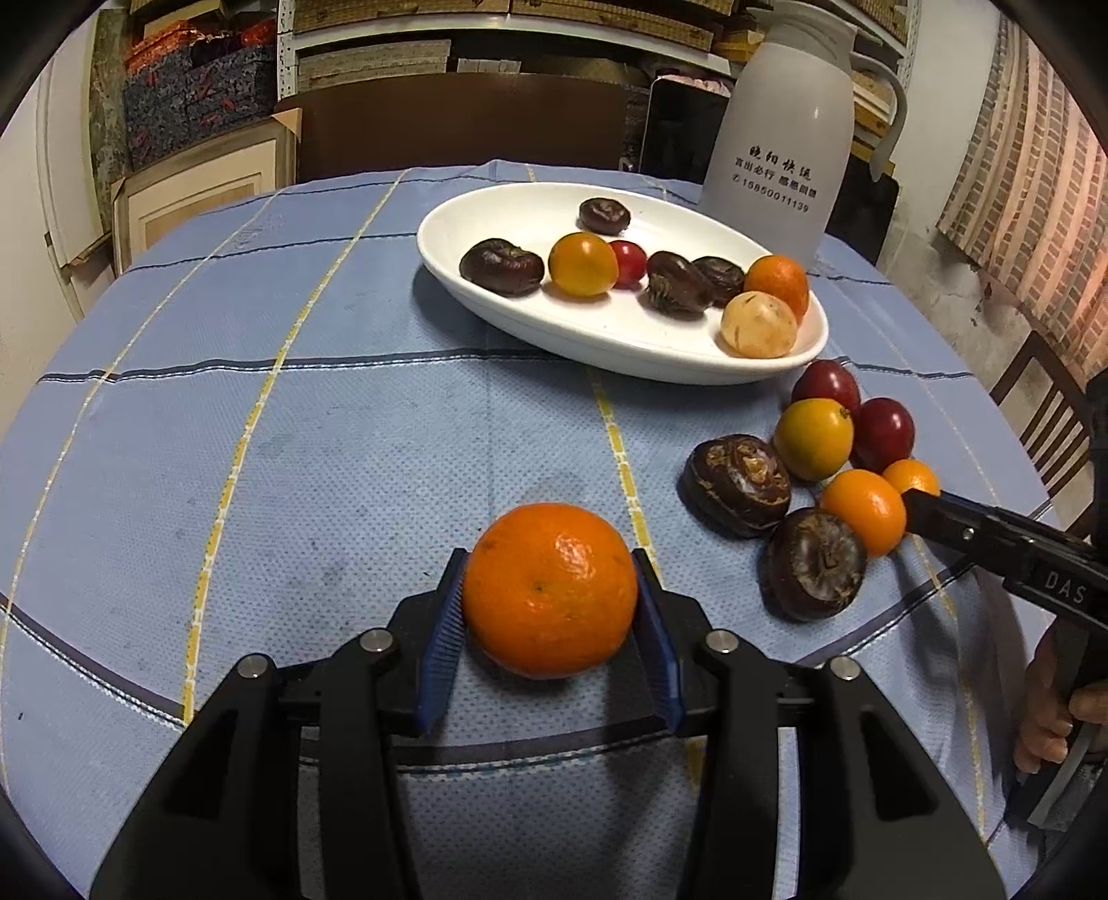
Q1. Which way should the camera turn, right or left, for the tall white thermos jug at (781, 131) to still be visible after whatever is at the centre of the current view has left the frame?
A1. right

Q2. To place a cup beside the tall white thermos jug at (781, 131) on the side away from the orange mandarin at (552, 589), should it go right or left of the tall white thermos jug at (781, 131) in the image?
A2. right

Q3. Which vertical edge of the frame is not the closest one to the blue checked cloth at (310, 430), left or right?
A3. right

